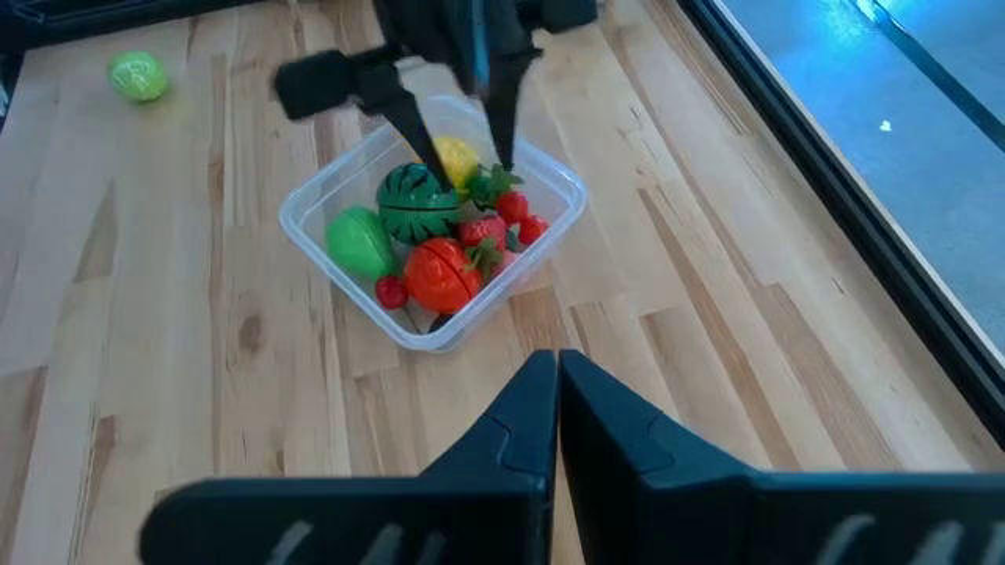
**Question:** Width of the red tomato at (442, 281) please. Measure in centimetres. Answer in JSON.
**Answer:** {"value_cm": 4.5}

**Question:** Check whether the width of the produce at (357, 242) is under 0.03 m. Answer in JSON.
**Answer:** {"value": false}

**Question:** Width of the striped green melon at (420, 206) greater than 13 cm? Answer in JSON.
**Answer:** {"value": false}

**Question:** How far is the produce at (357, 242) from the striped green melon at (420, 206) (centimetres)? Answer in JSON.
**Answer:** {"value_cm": 5.5}

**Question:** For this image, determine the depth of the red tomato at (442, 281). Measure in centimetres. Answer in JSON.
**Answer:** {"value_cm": 35.1}

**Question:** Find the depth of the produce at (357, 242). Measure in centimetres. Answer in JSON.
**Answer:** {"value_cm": 37.7}

